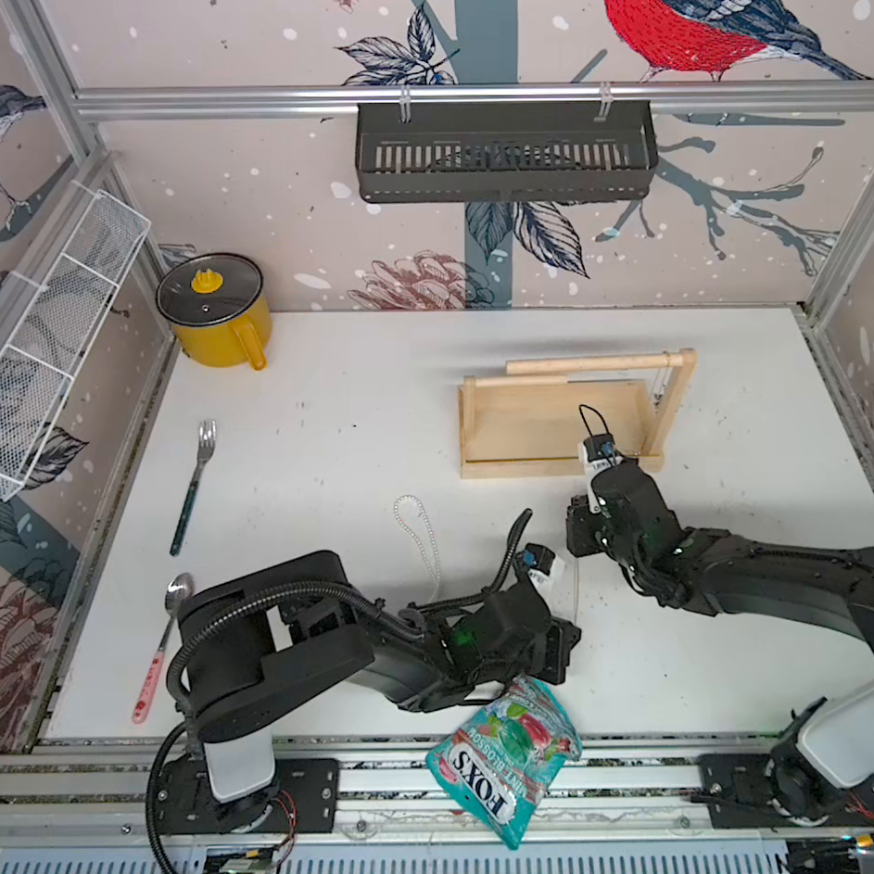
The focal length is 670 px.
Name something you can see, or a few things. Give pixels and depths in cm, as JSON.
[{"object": "yellow pot with lid", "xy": [218, 308], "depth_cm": 107.7}, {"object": "teal handled fork", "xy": [208, 429], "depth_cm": 105.5}, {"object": "black hanging metal basket", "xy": [447, 153], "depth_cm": 107.7}]
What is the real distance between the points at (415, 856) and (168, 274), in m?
0.930
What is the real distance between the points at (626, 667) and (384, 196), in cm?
69.1
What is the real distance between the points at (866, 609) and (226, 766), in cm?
52.5
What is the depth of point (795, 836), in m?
0.726
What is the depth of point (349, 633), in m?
0.483
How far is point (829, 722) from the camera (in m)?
0.607
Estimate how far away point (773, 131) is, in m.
1.012
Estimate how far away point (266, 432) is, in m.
1.066
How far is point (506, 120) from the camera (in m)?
0.957
